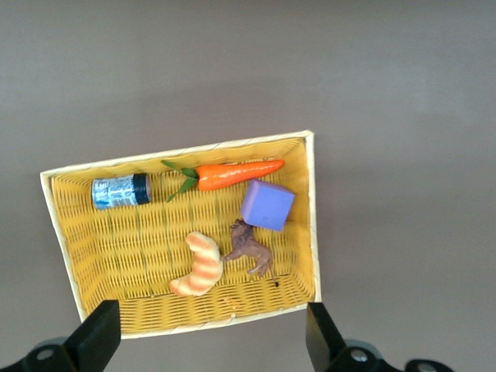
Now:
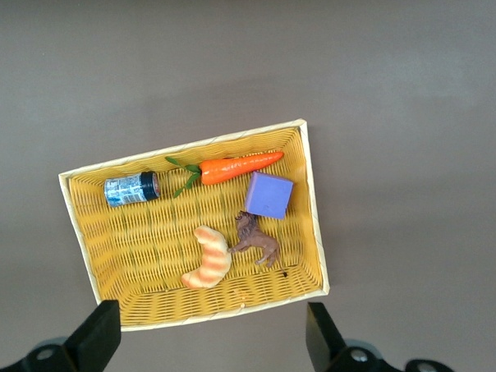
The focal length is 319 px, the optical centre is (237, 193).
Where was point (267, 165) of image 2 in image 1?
[267, 173]
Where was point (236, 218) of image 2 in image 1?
[232, 227]
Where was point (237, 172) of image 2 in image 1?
[236, 180]
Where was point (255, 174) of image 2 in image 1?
[256, 183]
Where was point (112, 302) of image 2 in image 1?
on the gripper
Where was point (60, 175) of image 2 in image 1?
[42, 173]
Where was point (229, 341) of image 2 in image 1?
[215, 347]
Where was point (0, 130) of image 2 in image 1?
out of view
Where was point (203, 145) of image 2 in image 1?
[204, 151]
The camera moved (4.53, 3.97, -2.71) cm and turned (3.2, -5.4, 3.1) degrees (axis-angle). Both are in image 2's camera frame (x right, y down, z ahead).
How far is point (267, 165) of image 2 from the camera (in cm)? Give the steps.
Same point in image 1: (267, 173)
Lens distortion: small
Corrected for the turn = (267, 173) rotated by (-3.2, 5.4, -3.1) degrees = (297, 188)
Shift in x = 297 - 267 = 30 px
Pixels from centre = 297 - 237 = 60 px
Depth = (focal length * move right - pixels from centre * move ahead) / shift = (319 * 4.53 - 60 * (-2.71)) / 30 = (1445.07 - (-162.6)) / 30 = 1607.67 / 30 = 53.6 cm
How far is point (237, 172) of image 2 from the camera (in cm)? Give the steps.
Same point in image 1: (236, 180)
Lens distortion: small
Corrected for the turn = (236, 180) rotated by (-3.2, 5.4, -3.1) degrees = (266, 197)
Shift in x = 266 - 237 = 29 px
Pixels from centre = 266 - 237 = 29 px
Depth = (focal length * move right - pixels from centre * move ahead) / shift = (319 * 4.53 - 29 * (-2.71)) / 29 = (1445.07 - (-78.59)) / 29 = 1523.66 / 29 = 52.5 cm
